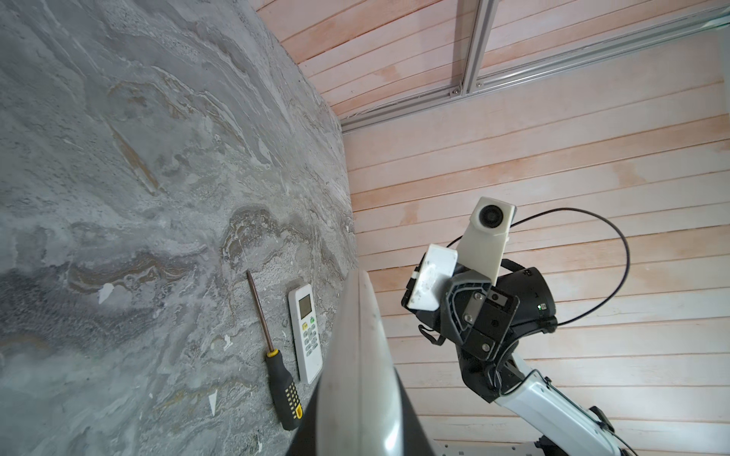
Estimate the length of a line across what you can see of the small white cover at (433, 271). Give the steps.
Physical span ≈ 5.5 cm
Endpoints: (417, 309), (444, 247)
Span in the image = sqrt((444 - 417)^2 + (309 - 247)^2) = 68 px
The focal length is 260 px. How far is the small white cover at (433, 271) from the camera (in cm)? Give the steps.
Depth = focal length * physical span / span in the image = 260 * 5.5 / 68 = 21.0 cm
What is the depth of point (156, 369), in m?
0.195
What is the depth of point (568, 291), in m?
0.683
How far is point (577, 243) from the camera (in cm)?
67.8
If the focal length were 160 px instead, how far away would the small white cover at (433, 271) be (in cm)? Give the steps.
Depth = focal length * physical span / span in the image = 160 * 5.5 / 68 = 12.9 cm
